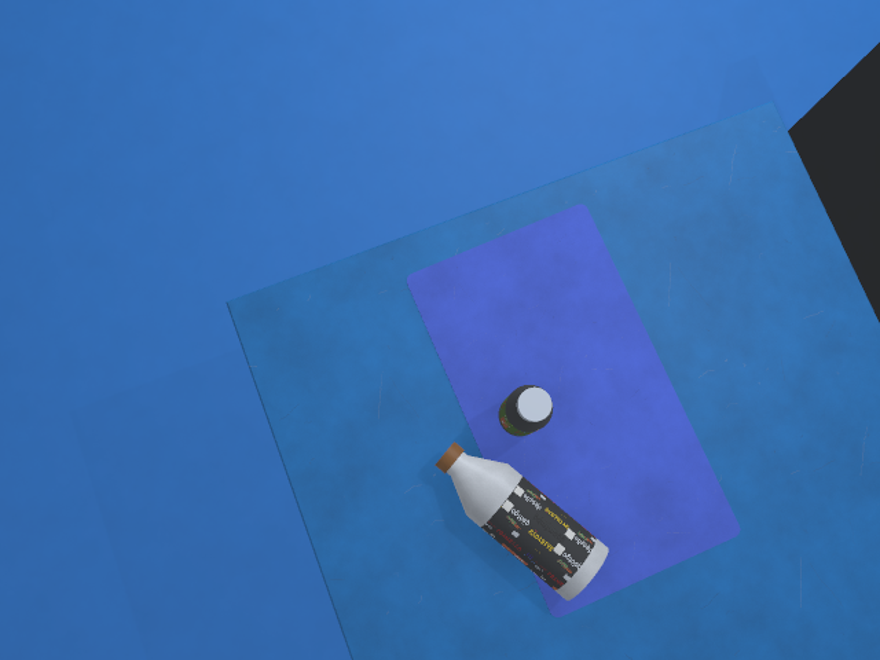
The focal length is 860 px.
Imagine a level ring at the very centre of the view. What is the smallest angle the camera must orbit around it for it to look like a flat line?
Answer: ~80 degrees
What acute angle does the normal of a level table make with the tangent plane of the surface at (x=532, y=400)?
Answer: ~90 degrees
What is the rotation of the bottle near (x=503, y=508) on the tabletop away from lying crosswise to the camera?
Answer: ~40 degrees
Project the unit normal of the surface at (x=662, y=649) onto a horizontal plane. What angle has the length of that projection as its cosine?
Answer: ~90 degrees
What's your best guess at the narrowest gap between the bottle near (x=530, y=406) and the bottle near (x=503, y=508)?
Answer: ~30 millimeters
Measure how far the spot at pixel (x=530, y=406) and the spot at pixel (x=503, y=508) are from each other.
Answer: ~111 millimeters
